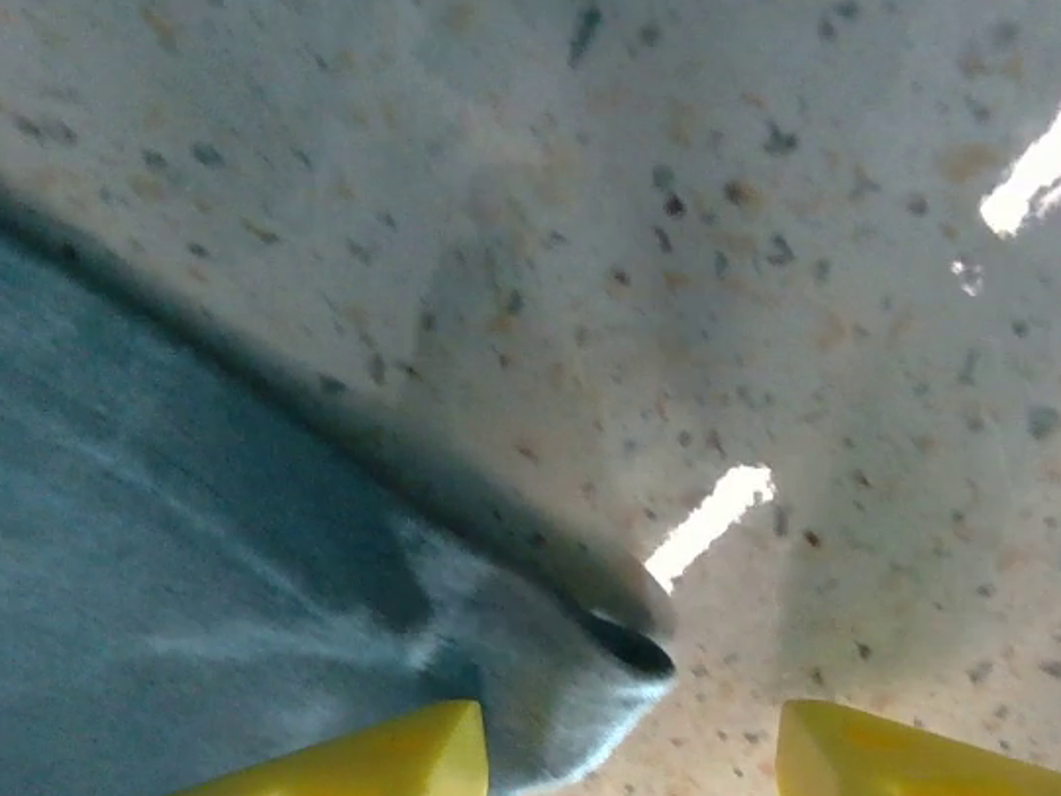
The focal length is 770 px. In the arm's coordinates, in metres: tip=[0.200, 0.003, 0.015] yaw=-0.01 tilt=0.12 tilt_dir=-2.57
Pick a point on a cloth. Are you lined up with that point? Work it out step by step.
Cloth: pixel (216, 600)
Where the gripper would land: (632, 717)
Gap right in the image ≈ -0.054 m
Gap up in the image ≈ 0.011 m
Image right, in the arm's axes = (cos(yaw), sin(yaw)) = (cos(-0.01), sin(-0.01)) = (1.000, -0.010)
Image up, in the arm's axes = (-sin(yaw), cos(yaw)) = (0.010, 1.000)
Move = gap right × image right + gap up × image up = -0.054 × (1.000, -0.010) + 0.011 × (0.010, 1.000) = (-0.054, 0.012) m
Goal = tip + move = (0.200, 0.003) + (-0.054, 0.012) = (0.146, 0.015) m
Distance to move = √((-0.054)² + 0.012²) = 0.055 m
Lined up (within 0.02 m)? 0.055 ≥ 0.02, so no
